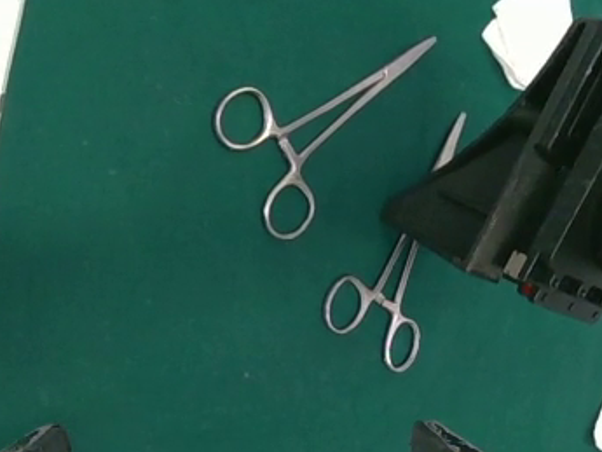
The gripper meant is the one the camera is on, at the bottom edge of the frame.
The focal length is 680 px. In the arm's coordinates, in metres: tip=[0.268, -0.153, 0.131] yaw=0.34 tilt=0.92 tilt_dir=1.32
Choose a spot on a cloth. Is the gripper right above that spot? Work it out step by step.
Cloth: pixel (136, 315)
Where the gripper would land: (53, 353)
Offset right in the picture ≈ 0.033 m
Offset up in the picture ≈ 0.013 m
Picture right, in the arm's axes = (cos(yaw), sin(yaw)) = (cos(0.34), sin(0.34)) = (0.943, 0.333)
Picture up, in the arm's axes = (-sin(yaw), cos(yaw)) = (-0.333, 0.943)
Move = offset right × picture right + offset up × picture up = 0.033 × (0.943, 0.333) + 0.013 × (-0.333, 0.943) = (0.027, 0.023) m
Goal = tip + move = (0.268, -0.153) + (0.027, 0.023) = (0.295, -0.130) m
Distance to move = √(0.027² + 0.023²) = 0.035 m
Lined up (within 0.02 m)? 0.035 ≥ 0.02, so no
